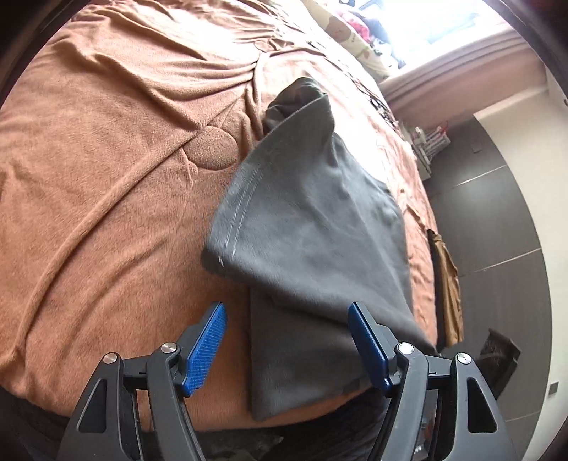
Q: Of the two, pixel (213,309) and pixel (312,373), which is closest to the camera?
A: pixel (213,309)
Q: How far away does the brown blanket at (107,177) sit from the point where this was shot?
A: 105 millimetres
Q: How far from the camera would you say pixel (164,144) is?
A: 142 millimetres
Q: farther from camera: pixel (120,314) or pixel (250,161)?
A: pixel (250,161)
